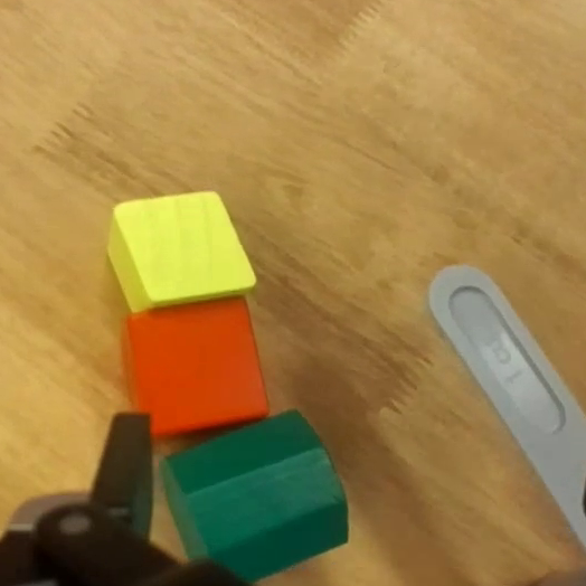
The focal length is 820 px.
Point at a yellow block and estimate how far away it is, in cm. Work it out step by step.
Location: (175, 249)
Edges: (170, 195), (188, 302)
Apparent span = sqrt((188 - 170)^2 + (302 - 195)^2) = 109 px
Real span: about 2.9 cm
Distance from the camera = focal length * real span / apparent span = 820 * 2.9 / 109 = 21.8 cm
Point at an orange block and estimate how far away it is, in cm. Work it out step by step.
Location: (190, 345)
Edges: (129, 378), (258, 355)
Apparent span = sqrt((258 - 129)^2 + (378 - 355)^2) = 131 px
Real span: about 3.4 cm
Distance from the camera = focal length * real span / apparent span = 820 * 3.4 / 131 = 21.3 cm
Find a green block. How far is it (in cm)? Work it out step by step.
Location: (254, 484)
Edges: (231, 433), (282, 568)
Apparent span = sqrt((282 - 231)^2 + (568 - 433)^2) = 144 px
Real span: about 3.6 cm
Distance from the camera = focal length * real span / apparent span = 820 * 3.6 / 144 = 20.5 cm
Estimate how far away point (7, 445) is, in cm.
22.7
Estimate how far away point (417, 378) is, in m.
0.252
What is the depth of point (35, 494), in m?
0.225
